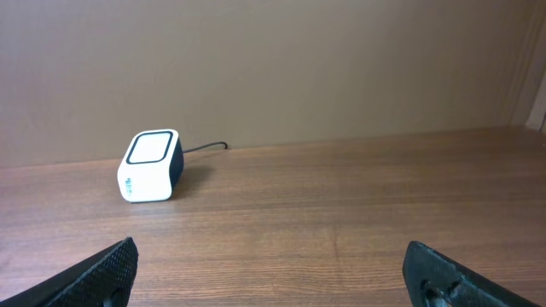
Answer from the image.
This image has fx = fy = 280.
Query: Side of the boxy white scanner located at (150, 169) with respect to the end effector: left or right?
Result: left
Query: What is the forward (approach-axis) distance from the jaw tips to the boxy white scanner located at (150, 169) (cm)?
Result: 33.0cm
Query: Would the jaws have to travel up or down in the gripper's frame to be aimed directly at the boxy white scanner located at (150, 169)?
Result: down
